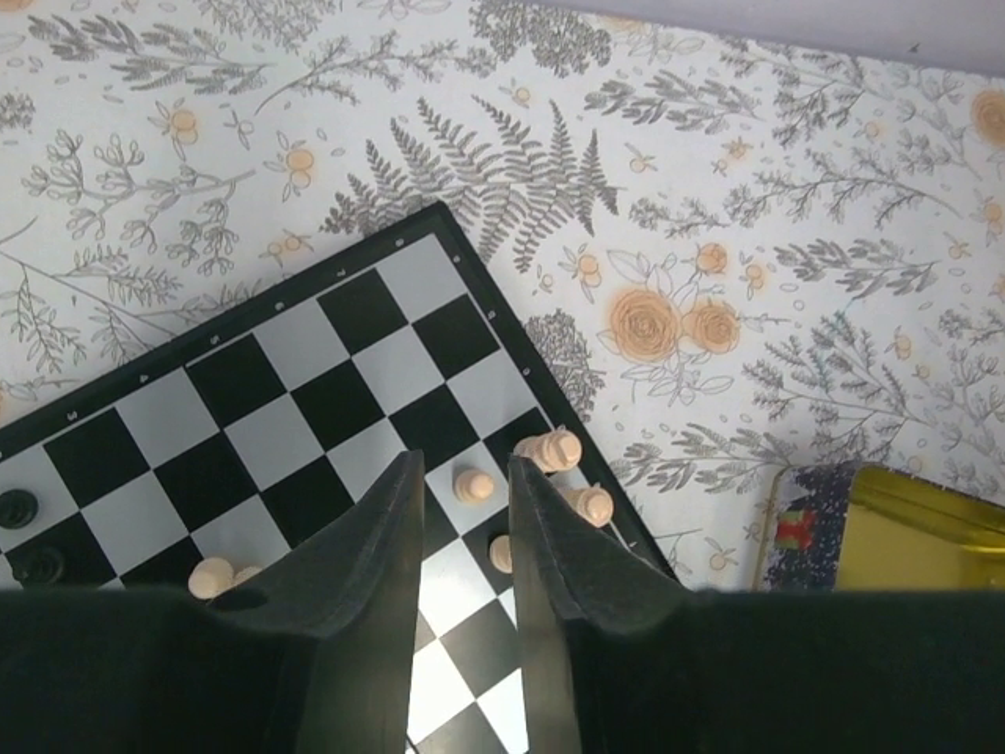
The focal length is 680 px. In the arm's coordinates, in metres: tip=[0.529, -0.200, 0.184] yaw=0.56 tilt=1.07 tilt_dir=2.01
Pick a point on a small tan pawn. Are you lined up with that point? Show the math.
Small tan pawn: pixel (473, 487)
Going straight down, the gripper lands at: (394, 492)
Error right in the picture ~ 0.029 m
Error up in the picture ~ 0.002 m
Picture right, in the arm's axes = (cos(yaw), sin(yaw)) = (cos(0.56), sin(0.56)) = (0.847, 0.531)
Picture up, in the arm's axes = (-sin(yaw), cos(yaw)) = (-0.531, 0.847)
Move = error right * picture right + error up * picture up = 0.029 * (0.847, 0.531) + 0.002 * (-0.531, 0.847) = (0.024, 0.017) m
Goal = tip + move = (0.529, -0.200) + (0.024, 0.017) = (0.553, -0.183) m
Length of the move = sqrt(0.024**2 + 0.017**2) = 0.029 m
Lined up (within 0.02 m)? 0.029 >= 0.02, so no
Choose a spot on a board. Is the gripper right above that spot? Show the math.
Board: pixel (200, 456)
Going straight down, the gripper lands at: (394, 492)
Error right in the picture ~ -0.084 m
Error up in the picture ~ 0.014 m
Picture right, in the arm's axes = (cos(yaw), sin(yaw)) = (cos(0.56), sin(0.56)) = (0.847, 0.531)
Picture up, in the arm's axes = (-sin(yaw), cos(yaw)) = (-0.531, 0.847)
Move = error right * picture right + error up * picture up = -0.084 * (0.847, 0.531) + 0.014 * (-0.531, 0.847) = (-0.079, -0.033) m
Goal = tip + move = (0.529, -0.200) + (-0.079, -0.033) = (0.450, -0.233) m
Length of the move = sqrt((-0.079)**2 + (-0.033)**2) = 0.086 m
Lined up (within 0.02 m)? 0.086 >= 0.02, so no
